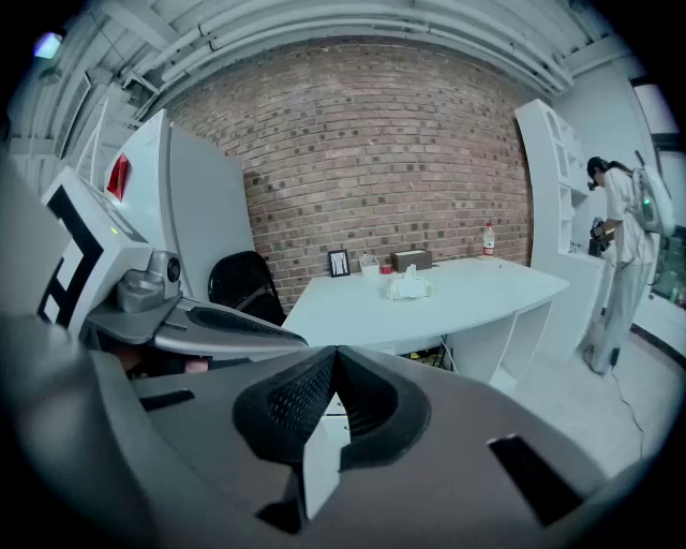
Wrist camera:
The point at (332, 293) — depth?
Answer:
70.7 centimeters
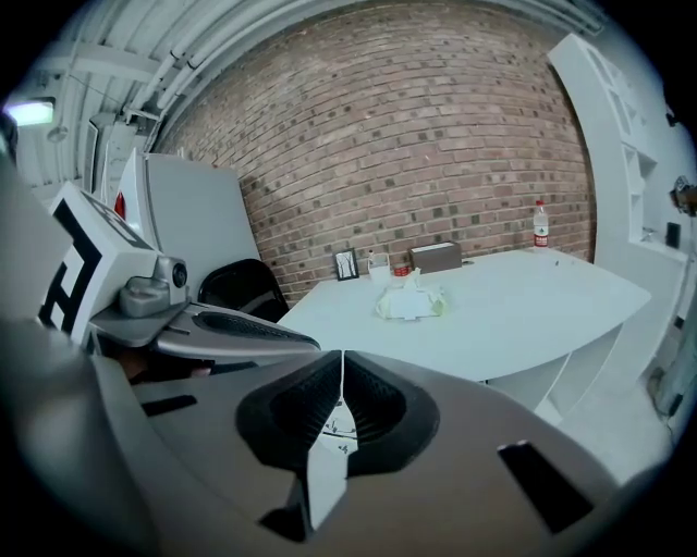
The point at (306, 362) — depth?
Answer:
8.7 centimeters
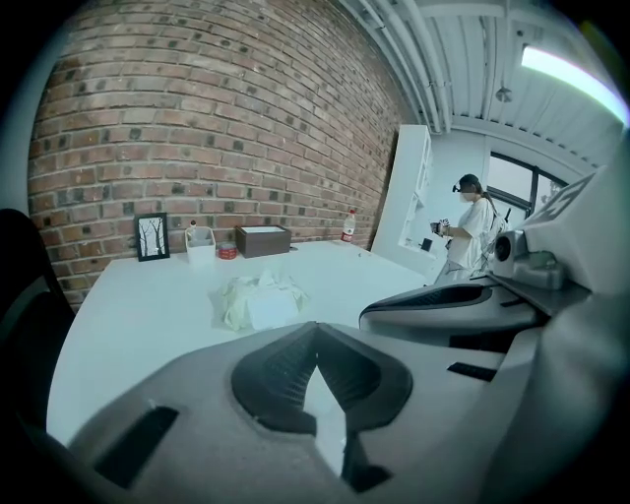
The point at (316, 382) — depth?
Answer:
18.3 centimeters
